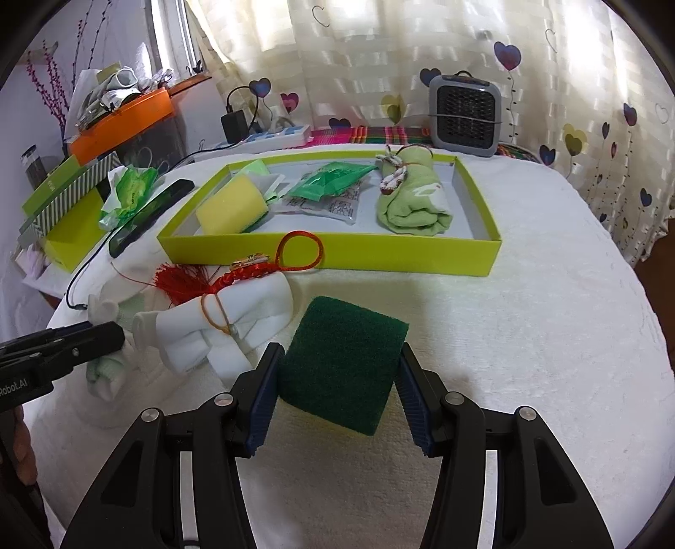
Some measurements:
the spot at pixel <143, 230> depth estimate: 28.1cm
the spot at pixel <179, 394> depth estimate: 13.2cm
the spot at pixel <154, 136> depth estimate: 43.6cm
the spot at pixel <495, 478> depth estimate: 8.2cm
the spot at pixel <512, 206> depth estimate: 22.4cm
